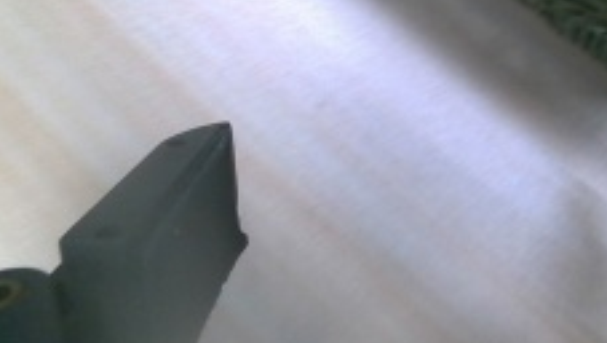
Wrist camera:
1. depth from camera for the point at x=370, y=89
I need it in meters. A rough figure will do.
0.14 meters from the camera.
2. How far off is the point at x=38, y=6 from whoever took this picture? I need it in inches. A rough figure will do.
That's 6 inches.
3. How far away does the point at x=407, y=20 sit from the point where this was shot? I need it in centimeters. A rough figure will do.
Close to 14 centimeters.
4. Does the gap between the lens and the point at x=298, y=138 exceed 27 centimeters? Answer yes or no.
no
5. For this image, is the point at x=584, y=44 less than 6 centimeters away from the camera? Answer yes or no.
no
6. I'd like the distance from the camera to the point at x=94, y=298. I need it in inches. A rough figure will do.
It's 3 inches away.
